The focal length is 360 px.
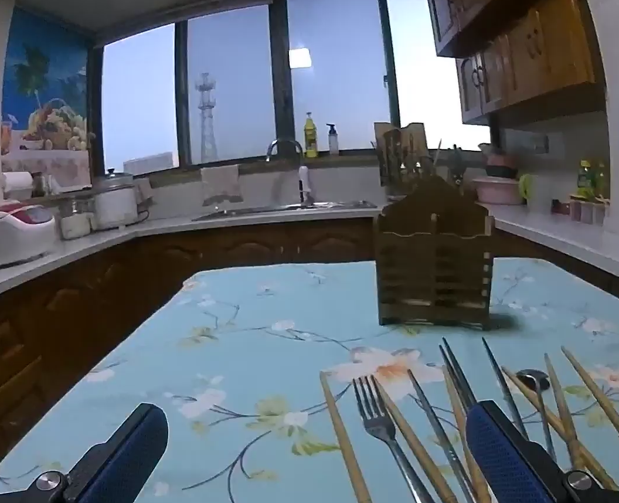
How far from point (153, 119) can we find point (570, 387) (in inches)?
97.66

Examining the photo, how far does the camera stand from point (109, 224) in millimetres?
1730

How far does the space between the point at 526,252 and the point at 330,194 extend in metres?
1.24

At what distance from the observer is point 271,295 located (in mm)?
591

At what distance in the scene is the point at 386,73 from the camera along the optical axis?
2019 millimetres

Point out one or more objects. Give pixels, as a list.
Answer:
- window [238,92]

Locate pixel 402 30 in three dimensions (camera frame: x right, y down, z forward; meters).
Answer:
(0.572, -1.427, 1.948)

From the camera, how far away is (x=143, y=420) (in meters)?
0.09

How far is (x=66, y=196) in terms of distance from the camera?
161.7 cm

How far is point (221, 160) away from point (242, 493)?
84.20 inches

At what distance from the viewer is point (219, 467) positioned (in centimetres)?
21.1

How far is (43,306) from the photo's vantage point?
906 mm

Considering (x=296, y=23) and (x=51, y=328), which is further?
(x=296, y=23)

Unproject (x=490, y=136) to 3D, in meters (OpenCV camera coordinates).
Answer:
(1.118, -0.753, 2.000)

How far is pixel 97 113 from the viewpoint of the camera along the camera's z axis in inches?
82.56

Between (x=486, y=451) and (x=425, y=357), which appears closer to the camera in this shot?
(x=486, y=451)

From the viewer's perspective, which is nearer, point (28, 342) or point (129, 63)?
point (28, 342)

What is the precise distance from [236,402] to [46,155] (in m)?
2.12
